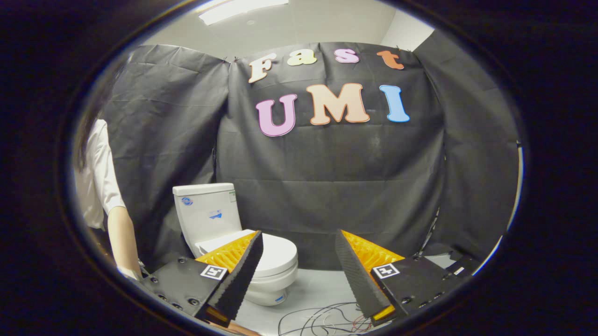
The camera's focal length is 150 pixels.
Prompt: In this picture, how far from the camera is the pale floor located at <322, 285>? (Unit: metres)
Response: 0.639 m.

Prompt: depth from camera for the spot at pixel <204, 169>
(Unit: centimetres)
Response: 87.9 cm.

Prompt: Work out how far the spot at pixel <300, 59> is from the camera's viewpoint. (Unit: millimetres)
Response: 792 mm.

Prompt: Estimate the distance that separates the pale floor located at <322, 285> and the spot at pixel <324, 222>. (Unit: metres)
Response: 0.452 m.

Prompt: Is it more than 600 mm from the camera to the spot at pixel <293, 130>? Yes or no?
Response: Yes.

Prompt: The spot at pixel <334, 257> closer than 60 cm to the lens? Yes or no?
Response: No.

